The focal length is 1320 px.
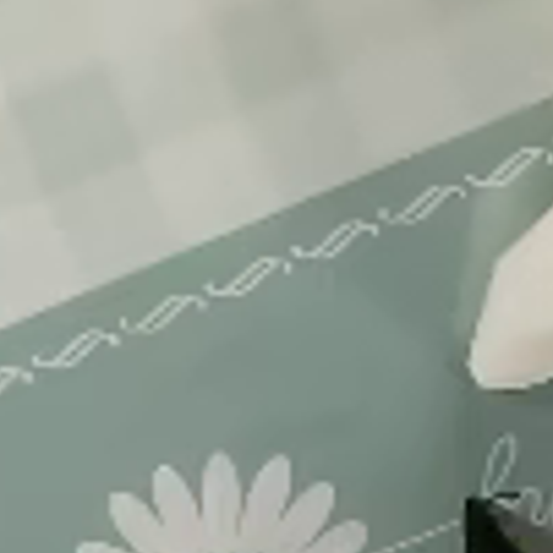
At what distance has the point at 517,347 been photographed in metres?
0.47

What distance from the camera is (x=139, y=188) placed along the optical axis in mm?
491

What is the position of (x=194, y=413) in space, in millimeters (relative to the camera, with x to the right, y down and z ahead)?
(-30, 51, 484)

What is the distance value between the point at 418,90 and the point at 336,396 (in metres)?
0.12

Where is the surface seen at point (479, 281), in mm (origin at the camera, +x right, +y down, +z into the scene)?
(75, 2, 491)

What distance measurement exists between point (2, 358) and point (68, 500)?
5.8 cm

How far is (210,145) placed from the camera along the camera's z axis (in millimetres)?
493

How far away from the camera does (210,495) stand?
48.2cm

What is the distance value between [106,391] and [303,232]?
94 mm

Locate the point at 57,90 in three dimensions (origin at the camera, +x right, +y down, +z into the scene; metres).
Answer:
(-0.082, -0.070, 0.493)

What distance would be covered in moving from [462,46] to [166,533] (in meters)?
0.21

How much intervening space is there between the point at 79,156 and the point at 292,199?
0.08 meters

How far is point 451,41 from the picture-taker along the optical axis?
19.58 inches

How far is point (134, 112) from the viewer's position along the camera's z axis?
1.617ft

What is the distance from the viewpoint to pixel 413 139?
0.49 metres

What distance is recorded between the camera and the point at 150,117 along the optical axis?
0.49m

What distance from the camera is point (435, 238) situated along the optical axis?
0.49m

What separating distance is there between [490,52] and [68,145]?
0.527ft
